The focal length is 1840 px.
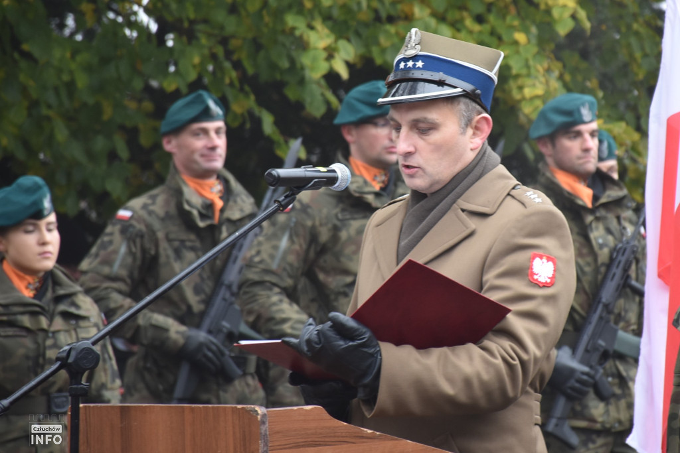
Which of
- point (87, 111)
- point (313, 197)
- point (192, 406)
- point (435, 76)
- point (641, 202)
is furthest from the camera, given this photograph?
point (641, 202)

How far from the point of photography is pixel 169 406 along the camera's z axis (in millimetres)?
4355

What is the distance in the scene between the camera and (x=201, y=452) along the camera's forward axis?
4199 mm

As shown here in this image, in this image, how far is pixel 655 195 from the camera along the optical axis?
24.9 ft

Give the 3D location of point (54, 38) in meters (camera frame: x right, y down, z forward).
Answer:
(-1.94, -1.28, 12.52)

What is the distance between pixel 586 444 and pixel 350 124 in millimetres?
2404

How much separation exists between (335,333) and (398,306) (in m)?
0.17

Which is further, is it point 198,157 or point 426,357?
point 198,157

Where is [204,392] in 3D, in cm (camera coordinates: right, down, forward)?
(-79, 96, 1072)

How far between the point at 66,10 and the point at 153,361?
4.14 meters

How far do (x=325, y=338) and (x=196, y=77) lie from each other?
9.43 metres

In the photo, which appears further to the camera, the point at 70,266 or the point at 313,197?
the point at 70,266

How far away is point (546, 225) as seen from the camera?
5.16 metres

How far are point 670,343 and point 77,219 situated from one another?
844 centimetres

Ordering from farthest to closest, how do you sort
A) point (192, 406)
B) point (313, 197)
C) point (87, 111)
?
point (87, 111) → point (313, 197) → point (192, 406)

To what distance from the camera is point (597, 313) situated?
11031 millimetres

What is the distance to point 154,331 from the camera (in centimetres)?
1047

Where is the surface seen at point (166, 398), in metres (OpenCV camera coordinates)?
(-1.02, 1.01, 10.78)

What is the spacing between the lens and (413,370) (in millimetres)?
4684

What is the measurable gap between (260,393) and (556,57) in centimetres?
657

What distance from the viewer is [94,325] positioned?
937 cm

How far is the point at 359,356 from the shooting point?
4637 millimetres

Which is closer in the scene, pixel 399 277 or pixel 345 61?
pixel 399 277
